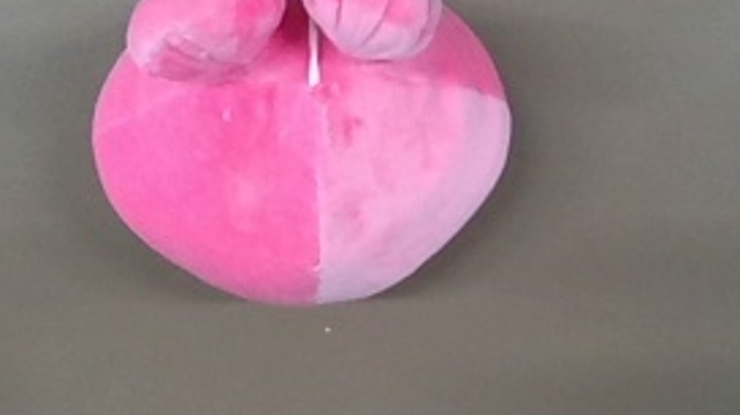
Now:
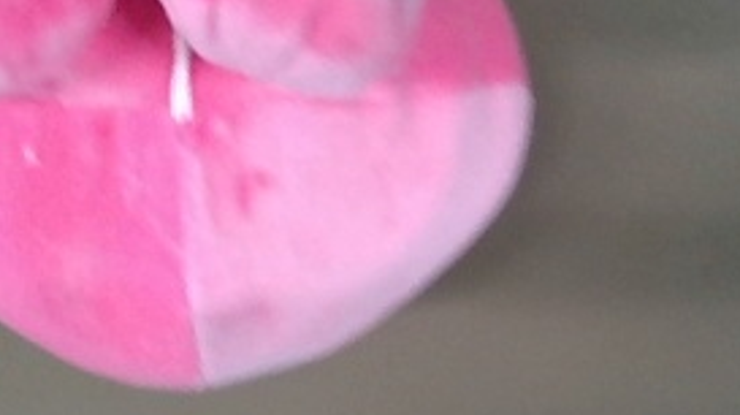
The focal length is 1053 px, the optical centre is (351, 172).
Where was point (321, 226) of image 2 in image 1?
[390, 156]
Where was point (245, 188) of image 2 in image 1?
[348, 126]
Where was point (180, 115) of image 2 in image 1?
[313, 83]
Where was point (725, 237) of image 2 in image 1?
[654, 229]
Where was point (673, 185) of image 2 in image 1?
[614, 193]
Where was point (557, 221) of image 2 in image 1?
[537, 223]
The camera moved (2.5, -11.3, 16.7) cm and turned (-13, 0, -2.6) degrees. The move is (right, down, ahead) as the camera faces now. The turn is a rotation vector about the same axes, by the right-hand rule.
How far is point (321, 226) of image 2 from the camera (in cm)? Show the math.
Same point in image 1: (390, 156)
Lens distortion: small
Corrected for the turn = (390, 156) rotated by (13, 0, 2.6) degrees = (397, -86)
Shift in y = -86 - 226 = -312 px
Pixels from centre = -86 - 172 = -258 px
Depth = (focal length · move down - pixels from centre · move ahead) / shift = (1053 · (-11.3) - (-258) · 16.7) / (-312) = (-11898.9 - (-4308.6)) / (-312) = -7590.3 / (-312) = 24.3 cm
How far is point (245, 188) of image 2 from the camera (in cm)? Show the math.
Same point in image 1: (348, 126)
Lens distortion: small
Corrected for the turn = (348, 126) rotated by (13, 0, 2.6) degrees = (356, -120)
Shift in y = -120 - 188 = -308 px
Pixels from centre = -120 - 172 = -292 px
Depth = (focal length · move down - pixels from centre · move ahead) / shift = (1053 · (-11.3) - (-292) · 16.7) / (-308) = (-11898.9 - (-4876.4)) / (-308) = -7022.5 / (-308) = 22.8 cm
